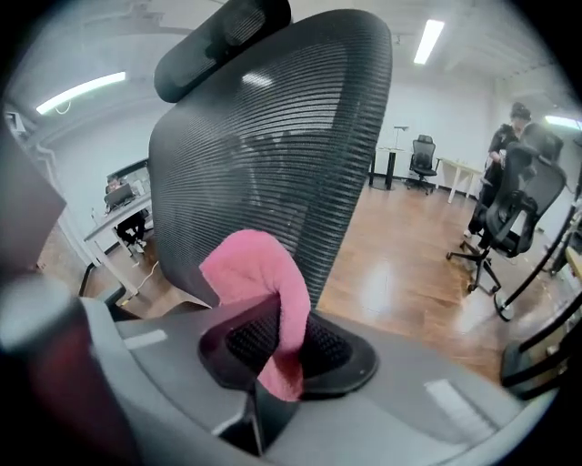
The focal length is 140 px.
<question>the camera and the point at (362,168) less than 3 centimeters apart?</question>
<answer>nope</answer>
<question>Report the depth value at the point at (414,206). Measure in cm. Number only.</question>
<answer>173.5</answer>
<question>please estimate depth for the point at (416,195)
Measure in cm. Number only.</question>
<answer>204.5</answer>
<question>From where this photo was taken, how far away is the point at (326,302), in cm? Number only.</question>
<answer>86.0</answer>
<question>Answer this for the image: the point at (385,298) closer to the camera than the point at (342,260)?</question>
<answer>yep</answer>
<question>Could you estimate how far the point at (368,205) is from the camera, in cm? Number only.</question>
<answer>191.1</answer>
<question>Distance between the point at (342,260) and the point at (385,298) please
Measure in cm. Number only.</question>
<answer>46.2</answer>
